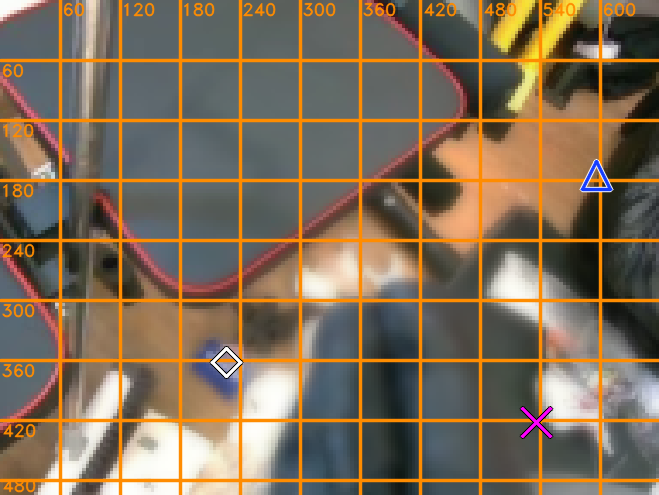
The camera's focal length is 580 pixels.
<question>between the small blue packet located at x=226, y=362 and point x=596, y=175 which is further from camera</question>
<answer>Depth comparison of the small blue packet located at x=226, y=362 and point x=596, y=175: the farther is point x=596, y=175.</answer>
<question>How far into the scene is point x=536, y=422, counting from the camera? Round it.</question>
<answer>Along the camera's viewing axis, point x=536, y=422 is 80 centimetres out.</answer>
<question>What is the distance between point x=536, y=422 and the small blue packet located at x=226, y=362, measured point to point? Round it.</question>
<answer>Taking depth into account, point x=536, y=422 and the small blue packet located at x=226, y=362 are 43 centimetres apart.</answer>
